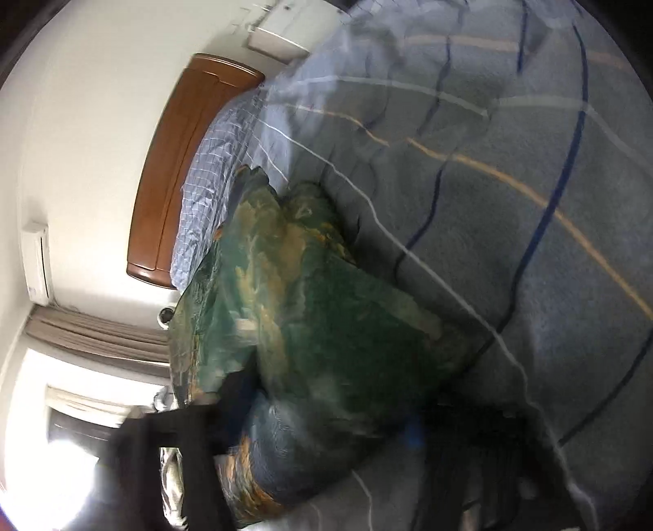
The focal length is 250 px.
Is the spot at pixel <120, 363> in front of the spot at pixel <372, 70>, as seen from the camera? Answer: No
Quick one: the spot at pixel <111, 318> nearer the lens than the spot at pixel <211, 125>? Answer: No
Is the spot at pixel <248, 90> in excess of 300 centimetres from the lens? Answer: No
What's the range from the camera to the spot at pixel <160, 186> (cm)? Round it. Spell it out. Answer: One hundred forty centimetres
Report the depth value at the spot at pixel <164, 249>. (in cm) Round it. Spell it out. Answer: One hundred sixty-four centimetres
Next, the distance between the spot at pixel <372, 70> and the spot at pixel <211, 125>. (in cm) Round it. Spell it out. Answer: One hundred forty-seven centimetres
